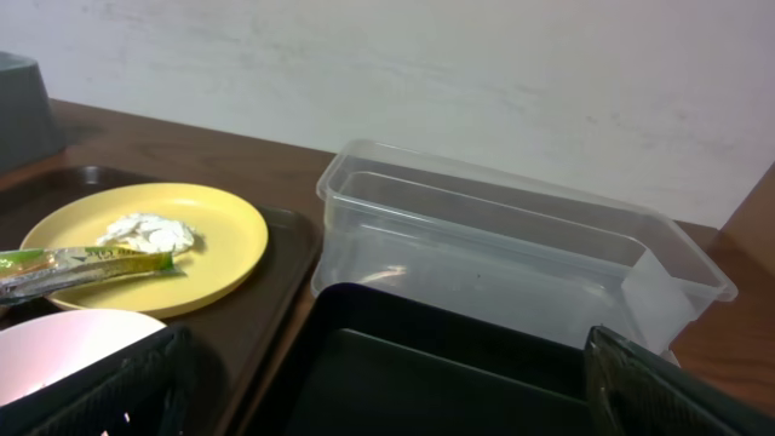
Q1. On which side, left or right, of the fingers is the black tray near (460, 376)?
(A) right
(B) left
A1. A

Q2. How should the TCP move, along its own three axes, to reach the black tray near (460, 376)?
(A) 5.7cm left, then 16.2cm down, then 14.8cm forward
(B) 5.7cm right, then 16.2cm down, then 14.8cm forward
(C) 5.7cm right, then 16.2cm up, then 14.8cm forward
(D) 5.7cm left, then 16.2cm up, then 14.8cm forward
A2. B

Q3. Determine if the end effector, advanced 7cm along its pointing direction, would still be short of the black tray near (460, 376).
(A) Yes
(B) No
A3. A

